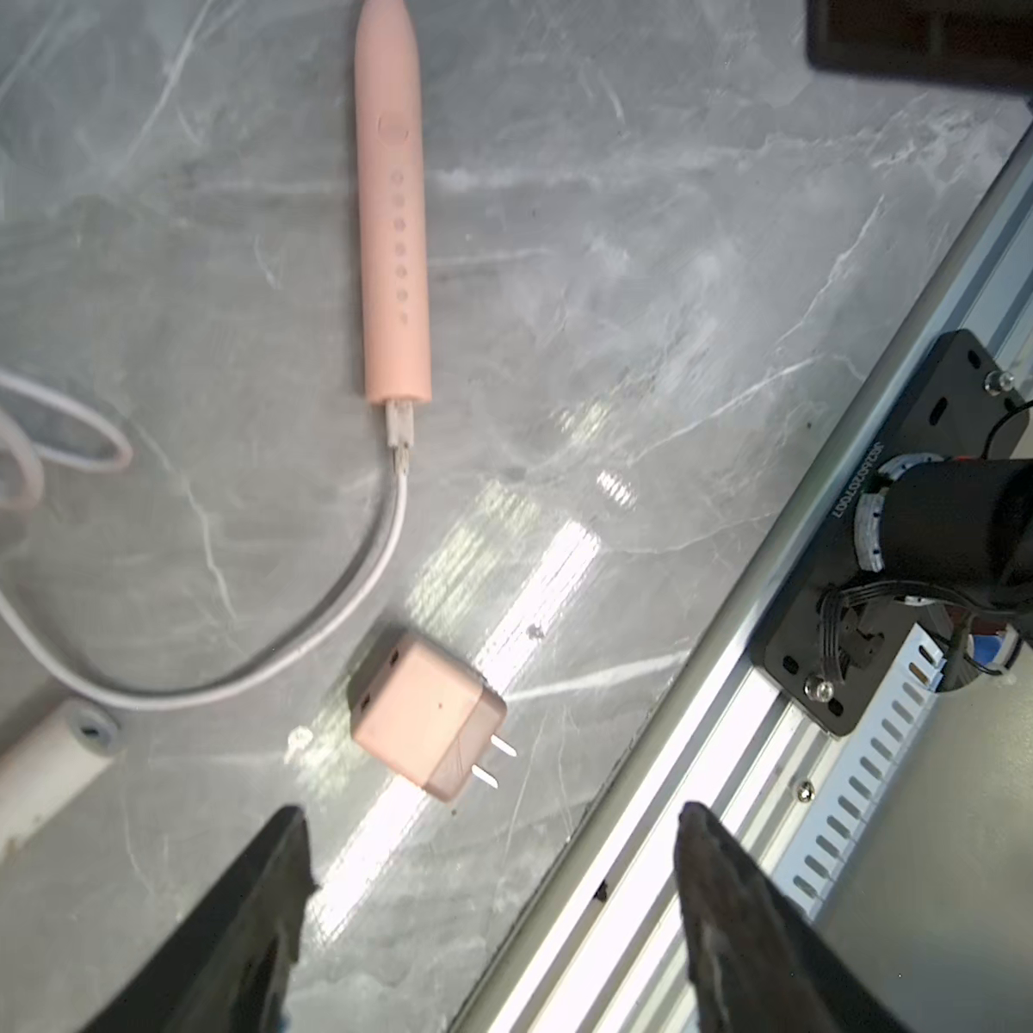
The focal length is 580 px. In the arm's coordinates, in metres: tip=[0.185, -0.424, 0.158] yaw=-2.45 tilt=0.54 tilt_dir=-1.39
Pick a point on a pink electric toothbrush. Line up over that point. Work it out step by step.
Pink electric toothbrush: at (384, 58)
Going straight down, the gripper lands at: (402, 655)
Gap right in the picture ≈ -0.006 m
Gap up in the picture ≈ 0.198 m
Picture right, in the arm's axes = (cos(yaw), sin(yaw)) = (cos(-2.45), sin(-2.45)) = (-0.770, -0.638)
Picture up, in the arm's axes = (-sin(yaw), cos(yaw)) = (0.638, -0.770)
Move = gap right × picture right + gap up × picture up = -0.006 × (-0.770, -0.638) + 0.198 × (0.638, -0.770) = (0.131, -0.149) m
Goal = tip + move = (0.185, -0.424) + (0.131, -0.149) = (0.316, -0.573) m
Distance to move = √(0.131² + (-0.149)²) = 0.198 m
Lined up to begin with (within 0.02 m)? 0.198 ≥ 0.02, so no
